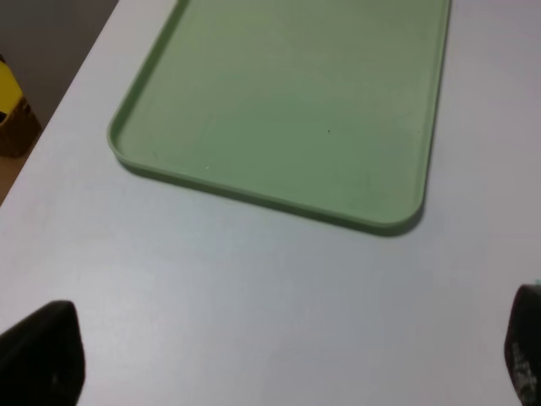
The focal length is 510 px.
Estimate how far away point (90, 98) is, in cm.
47.2
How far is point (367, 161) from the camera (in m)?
0.434
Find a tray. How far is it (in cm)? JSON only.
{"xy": [293, 106], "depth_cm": 46.5}
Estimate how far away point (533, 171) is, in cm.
43.5
